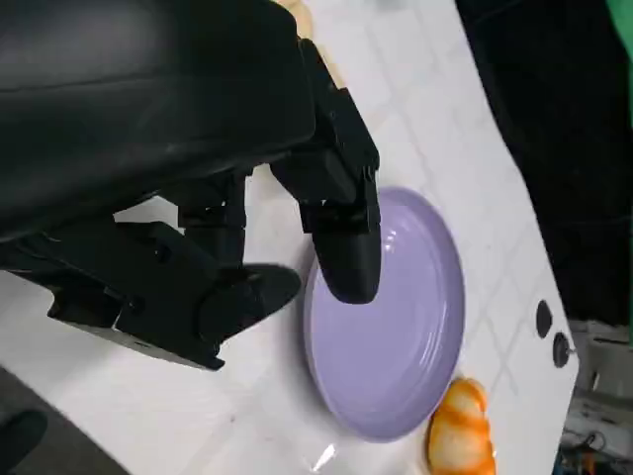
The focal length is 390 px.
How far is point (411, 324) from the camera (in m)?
0.359
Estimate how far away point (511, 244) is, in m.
0.538
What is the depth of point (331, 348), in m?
0.290
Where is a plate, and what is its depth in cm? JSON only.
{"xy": [396, 337], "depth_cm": 34.3}
